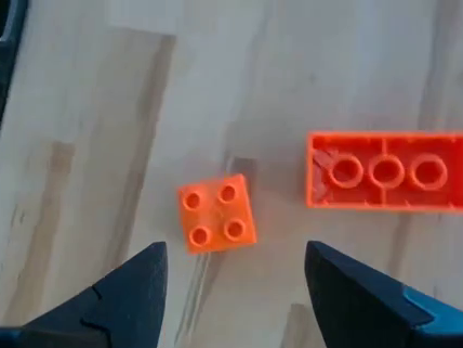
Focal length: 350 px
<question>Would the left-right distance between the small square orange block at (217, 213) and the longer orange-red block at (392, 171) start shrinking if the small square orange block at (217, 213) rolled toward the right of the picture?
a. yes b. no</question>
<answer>a</answer>
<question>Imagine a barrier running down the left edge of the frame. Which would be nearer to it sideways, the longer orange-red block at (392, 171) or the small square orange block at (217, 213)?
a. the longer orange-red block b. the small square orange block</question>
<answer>b</answer>
